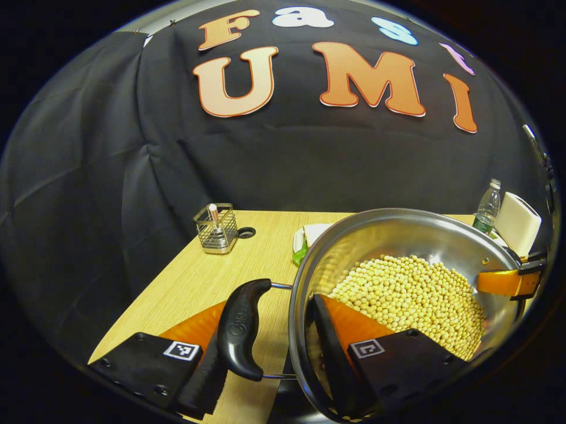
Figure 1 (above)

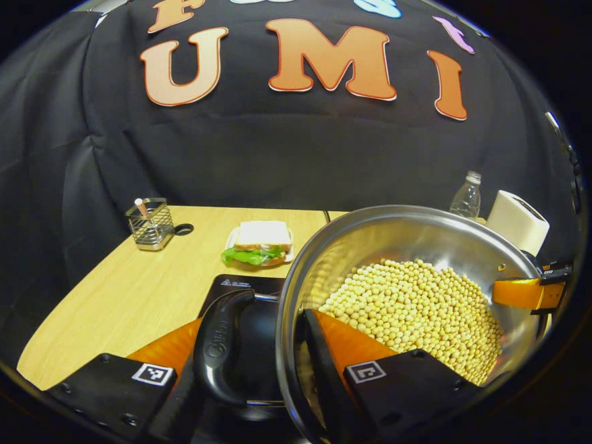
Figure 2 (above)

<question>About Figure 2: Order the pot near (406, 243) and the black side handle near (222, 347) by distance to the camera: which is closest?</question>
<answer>the black side handle</answer>
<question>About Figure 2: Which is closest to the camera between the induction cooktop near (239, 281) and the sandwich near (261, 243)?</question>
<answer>the induction cooktop</answer>
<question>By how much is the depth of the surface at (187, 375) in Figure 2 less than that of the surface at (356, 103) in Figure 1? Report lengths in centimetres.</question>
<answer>39.3 centimeters</answer>
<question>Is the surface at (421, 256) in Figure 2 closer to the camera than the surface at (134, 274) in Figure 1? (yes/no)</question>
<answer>yes</answer>
